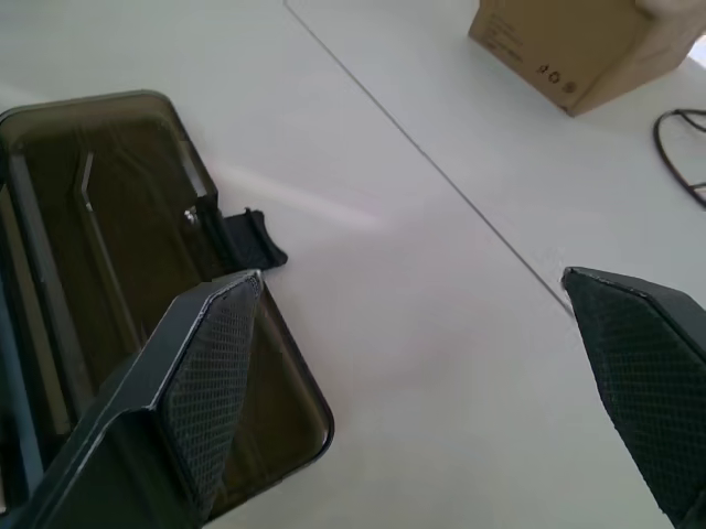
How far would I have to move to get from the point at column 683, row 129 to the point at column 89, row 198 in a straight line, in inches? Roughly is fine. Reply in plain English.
Estimated: 20 in.
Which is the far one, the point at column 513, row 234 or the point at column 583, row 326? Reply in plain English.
The point at column 513, row 234 is farther.
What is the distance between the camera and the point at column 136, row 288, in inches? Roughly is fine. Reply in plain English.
Estimated at 7 in.
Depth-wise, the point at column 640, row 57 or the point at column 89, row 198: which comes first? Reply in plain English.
Pretty sure it's the point at column 89, row 198.
